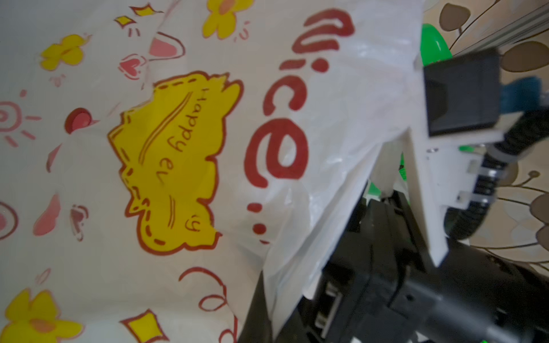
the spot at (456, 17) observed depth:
48.3 centimeters.
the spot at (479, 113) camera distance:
8.6 centimeters.
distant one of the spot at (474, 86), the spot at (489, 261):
The spot at (489, 261).
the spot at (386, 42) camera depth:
7.2 centimeters.
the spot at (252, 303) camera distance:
7.2 centimeters.
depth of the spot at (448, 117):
8.8 centimeters.
